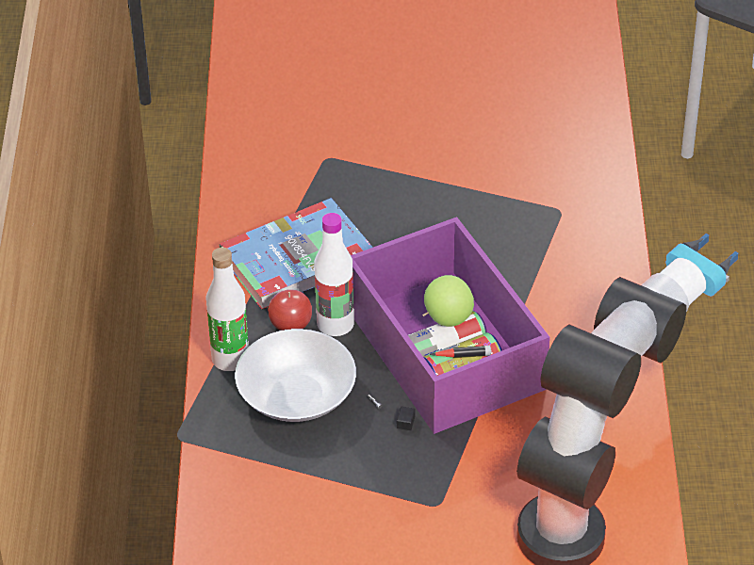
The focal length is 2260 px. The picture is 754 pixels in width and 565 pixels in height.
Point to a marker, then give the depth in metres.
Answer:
(466, 351), 3.488 metres

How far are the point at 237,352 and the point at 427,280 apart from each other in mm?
355

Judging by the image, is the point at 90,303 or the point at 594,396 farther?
the point at 90,303

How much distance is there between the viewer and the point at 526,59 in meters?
4.107

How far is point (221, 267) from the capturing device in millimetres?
3432

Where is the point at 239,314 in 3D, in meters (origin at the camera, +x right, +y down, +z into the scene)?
(-0.212, 0.050, 3.498)

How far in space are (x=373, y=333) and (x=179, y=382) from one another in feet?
4.332

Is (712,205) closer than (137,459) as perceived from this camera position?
No

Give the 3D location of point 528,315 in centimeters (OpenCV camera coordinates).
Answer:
(23.4, 5.2, 348.7)

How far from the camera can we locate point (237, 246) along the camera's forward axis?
12.245ft

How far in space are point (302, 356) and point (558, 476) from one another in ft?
1.883

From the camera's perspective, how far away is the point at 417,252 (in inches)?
143.44

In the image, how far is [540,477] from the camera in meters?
3.183

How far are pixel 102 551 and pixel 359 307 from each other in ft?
2.826

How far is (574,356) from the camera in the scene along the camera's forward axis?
3107 mm

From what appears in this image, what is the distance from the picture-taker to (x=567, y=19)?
13.739 ft

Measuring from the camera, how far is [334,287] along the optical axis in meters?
3.547

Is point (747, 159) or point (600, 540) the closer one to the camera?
point (600, 540)

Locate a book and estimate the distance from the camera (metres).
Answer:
[286,251], 3.722 metres
